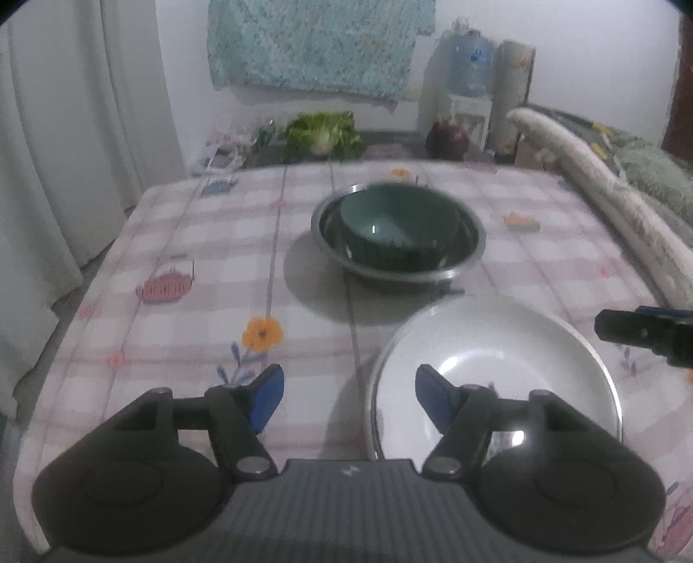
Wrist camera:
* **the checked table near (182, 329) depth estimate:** 27.3 centimeters
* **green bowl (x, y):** (398, 229)
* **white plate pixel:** (498, 372)
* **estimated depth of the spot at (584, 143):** 54.1 centimeters
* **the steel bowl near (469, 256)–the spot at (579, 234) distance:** 26.7 centimeters
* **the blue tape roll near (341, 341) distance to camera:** not in this picture
